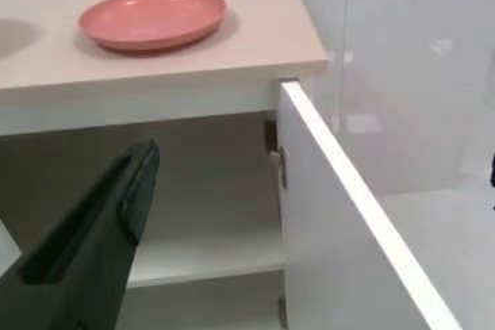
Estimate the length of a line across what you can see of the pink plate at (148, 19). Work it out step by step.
Real size ≈ 16.4 cm
Edge pixels: (82, 29), (225, 9)
Size in the image = √((225 − 82)² + (29 − 9)²) = 144 px
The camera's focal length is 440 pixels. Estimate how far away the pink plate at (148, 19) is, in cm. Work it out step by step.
Depth = focal length × real size ÷ size in the image = 440 × 16.4 ÷ 144 = 50.1 cm
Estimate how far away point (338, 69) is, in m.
1.14
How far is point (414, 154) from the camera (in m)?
1.35
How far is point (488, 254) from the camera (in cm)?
118.0
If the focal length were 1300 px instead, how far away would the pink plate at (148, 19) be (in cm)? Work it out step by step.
Depth = focal length × real size ÷ size in the image = 1300 × 16.4 ÷ 144 = 148.1 cm
